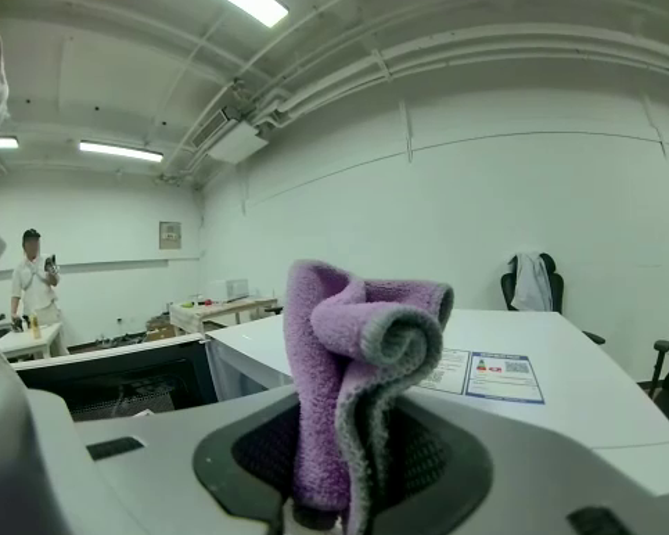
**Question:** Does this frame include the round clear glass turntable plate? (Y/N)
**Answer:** N

